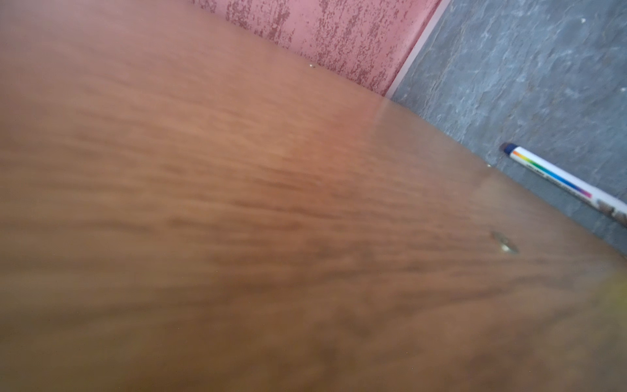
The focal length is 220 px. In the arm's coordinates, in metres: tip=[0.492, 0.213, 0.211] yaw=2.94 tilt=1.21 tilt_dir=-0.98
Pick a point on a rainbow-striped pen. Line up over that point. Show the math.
Rainbow-striped pen: at (559, 180)
Going straight down, the gripper lands at: (521, 288)
Offset right in the picture ~ 0.039 m
Offset up in the picture ~ 0.076 m
Picture right, in the arm's axes = (cos(yaw), sin(yaw)) = (cos(2.94), sin(2.94)) = (-0.980, 0.200)
Picture up, in the arm's axes = (-sin(yaw), cos(yaw)) = (-0.200, -0.980)
Move = offset right * picture right + offset up * picture up = 0.039 * (-0.980, 0.200) + 0.076 * (-0.200, -0.980) = (-0.053, -0.067) m
Goal = tip + move = (0.492, 0.213) + (-0.053, -0.067) = (0.439, 0.146) m
Distance to move = sqrt((-0.053)**2 + (-0.067)**2) = 0.085 m
Lined up already (within 0.02 m)? 0.085 >= 0.02, so no
